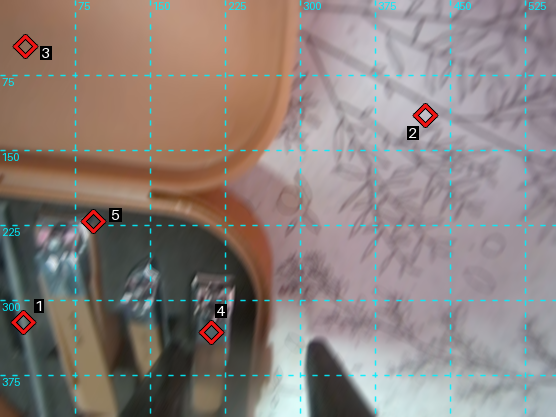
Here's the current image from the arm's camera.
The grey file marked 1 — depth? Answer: Approximately 9.3 cm.
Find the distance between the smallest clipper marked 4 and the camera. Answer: Approximately 9.4 cm.
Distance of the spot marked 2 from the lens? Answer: Approximately 8.4 cm.
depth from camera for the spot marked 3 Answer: Approximately 6.8 cm.
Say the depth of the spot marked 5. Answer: Approximately 8.1 cm.
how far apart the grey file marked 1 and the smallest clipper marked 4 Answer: Approximately 6.7 cm.
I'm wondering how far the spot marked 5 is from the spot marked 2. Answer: Approximately 9.9 cm.
